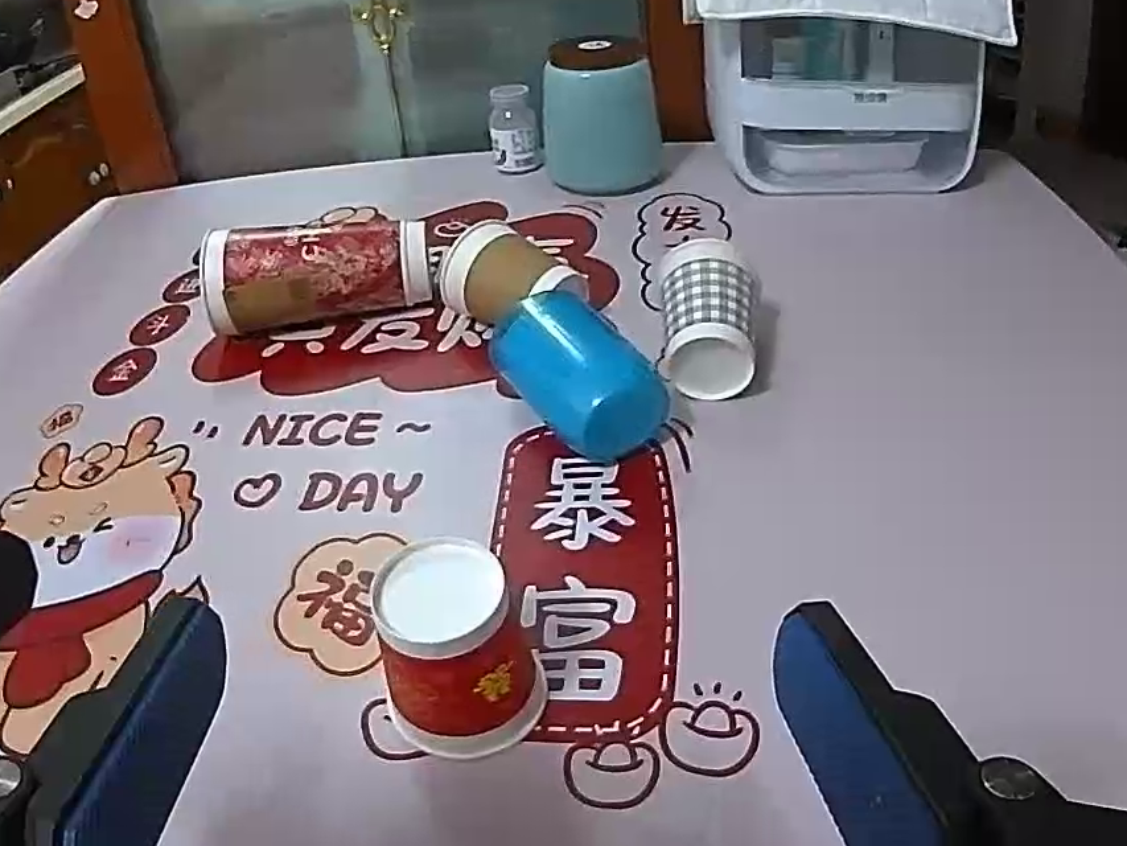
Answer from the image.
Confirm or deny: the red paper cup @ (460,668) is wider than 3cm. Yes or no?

yes

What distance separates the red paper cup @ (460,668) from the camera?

approximately 11.6in

